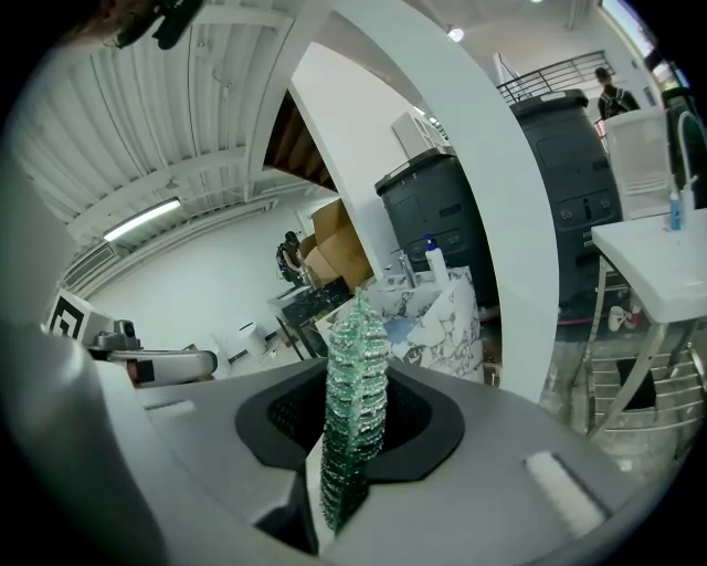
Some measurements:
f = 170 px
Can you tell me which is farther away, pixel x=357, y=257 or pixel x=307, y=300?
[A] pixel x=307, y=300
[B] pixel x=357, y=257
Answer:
[B]
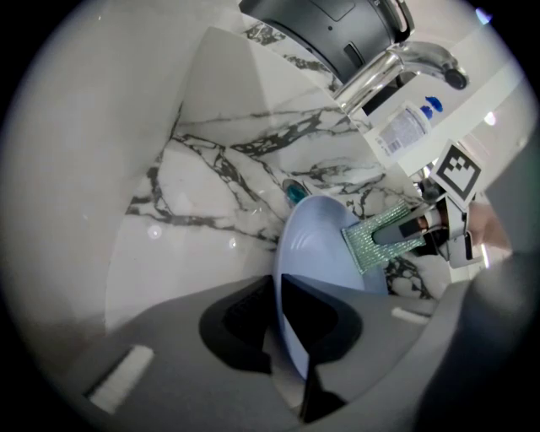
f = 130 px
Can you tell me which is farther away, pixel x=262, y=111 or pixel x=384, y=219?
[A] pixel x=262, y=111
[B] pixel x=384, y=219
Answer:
[B]
